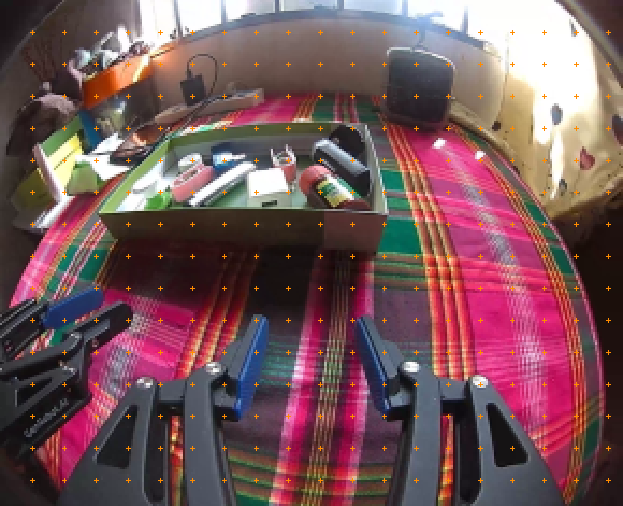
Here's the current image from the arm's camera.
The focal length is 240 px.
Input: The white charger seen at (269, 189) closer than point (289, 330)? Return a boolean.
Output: false
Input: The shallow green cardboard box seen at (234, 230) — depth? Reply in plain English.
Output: About 155 mm.
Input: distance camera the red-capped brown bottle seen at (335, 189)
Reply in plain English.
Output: The red-capped brown bottle seen at (335, 189) sits about 152 mm away.
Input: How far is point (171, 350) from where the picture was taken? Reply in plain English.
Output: It's 121 mm away.
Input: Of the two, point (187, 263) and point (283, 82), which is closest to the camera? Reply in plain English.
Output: Point (187, 263), it seems.
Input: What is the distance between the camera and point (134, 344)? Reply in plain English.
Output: Its depth is about 121 mm.
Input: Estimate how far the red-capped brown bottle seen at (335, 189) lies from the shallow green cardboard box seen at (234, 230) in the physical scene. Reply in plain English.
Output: I'd say 73 mm.
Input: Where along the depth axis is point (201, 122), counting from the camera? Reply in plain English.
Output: Approximately 367 mm.
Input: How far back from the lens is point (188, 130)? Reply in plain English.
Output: Point (188, 130) sits about 346 mm away.
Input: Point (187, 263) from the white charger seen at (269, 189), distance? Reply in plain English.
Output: About 82 mm.
